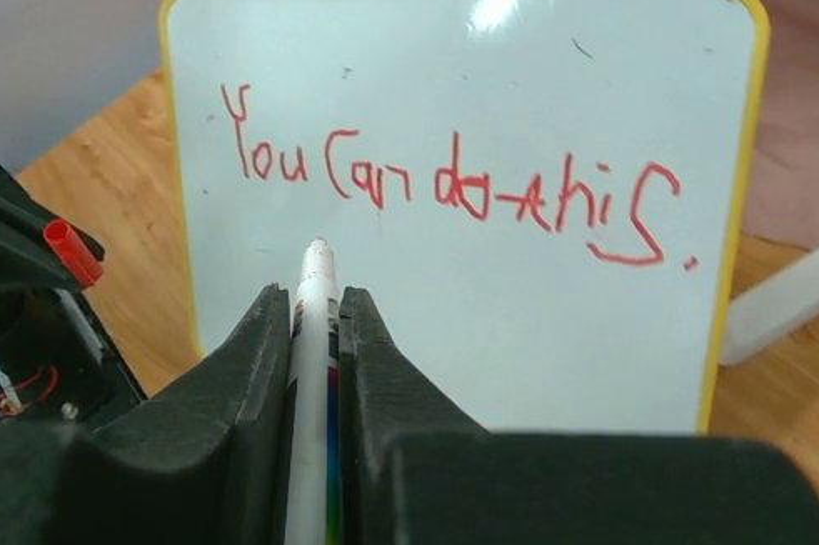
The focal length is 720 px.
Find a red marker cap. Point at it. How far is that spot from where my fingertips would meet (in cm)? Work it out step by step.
Where the fingertips would meet: at (320, 304), depth ≈ 14.9 cm
Red marker cap: at (62, 239), depth ≈ 29.9 cm
Ahead = object depth - fingertip depth = 29.9 - 14.9 = 15.0 cm
Right of the fingertips ≈ -11.4 cm
Down from the fingertips ≈ -0.7 cm
Straight-line distance = sqrt(ahead^2 + right^2 + down^2) = sqrt(15.0^2 + (-11.4)^2 + (-0.7)^2) = 18.9 cm
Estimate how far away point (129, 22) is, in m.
0.861
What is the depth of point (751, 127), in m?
0.328
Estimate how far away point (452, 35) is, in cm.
38.1
